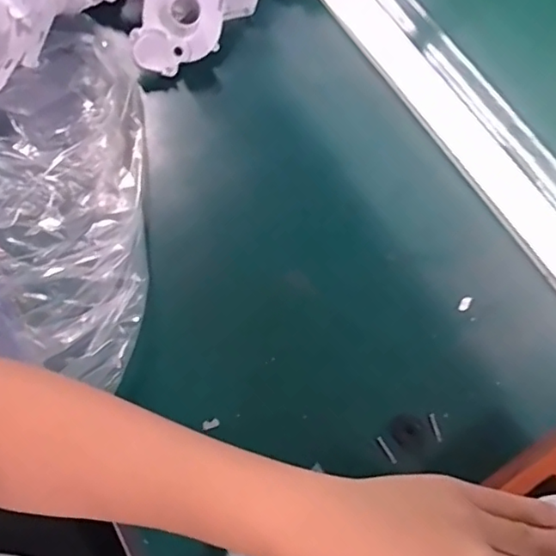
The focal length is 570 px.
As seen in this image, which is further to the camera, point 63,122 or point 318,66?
point 318,66

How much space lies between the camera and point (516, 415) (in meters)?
0.386

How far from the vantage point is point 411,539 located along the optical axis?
9.94 inches

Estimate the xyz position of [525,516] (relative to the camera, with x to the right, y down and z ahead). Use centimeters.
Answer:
(12.0, 11.6, 28.0)

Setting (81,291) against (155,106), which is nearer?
(81,291)

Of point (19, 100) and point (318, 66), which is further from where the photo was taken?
point (318, 66)

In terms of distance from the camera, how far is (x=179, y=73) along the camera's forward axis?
47.0 centimetres

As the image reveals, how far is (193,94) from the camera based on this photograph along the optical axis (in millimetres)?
476

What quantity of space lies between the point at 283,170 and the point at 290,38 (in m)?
0.135

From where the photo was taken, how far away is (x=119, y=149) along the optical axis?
43.0cm

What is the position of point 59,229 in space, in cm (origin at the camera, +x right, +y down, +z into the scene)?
(-16.2, -3.6, 40.9)

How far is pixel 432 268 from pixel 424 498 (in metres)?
0.202

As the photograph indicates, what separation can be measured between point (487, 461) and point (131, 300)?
25.7cm

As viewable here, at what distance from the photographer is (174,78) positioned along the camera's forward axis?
47.1 cm

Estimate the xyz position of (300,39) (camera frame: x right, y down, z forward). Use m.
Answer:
(0.019, -0.210, 0.513)

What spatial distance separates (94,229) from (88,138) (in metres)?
0.073

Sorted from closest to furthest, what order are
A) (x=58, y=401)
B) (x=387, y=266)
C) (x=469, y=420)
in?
(x=58, y=401) → (x=469, y=420) → (x=387, y=266)

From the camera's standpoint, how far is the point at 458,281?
425mm

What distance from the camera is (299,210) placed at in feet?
1.453

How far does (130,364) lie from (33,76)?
25.7 cm

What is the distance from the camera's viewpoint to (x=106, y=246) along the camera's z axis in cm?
40.2

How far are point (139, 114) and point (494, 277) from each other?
0.976ft

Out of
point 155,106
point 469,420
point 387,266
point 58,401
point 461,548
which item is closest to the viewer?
point 461,548
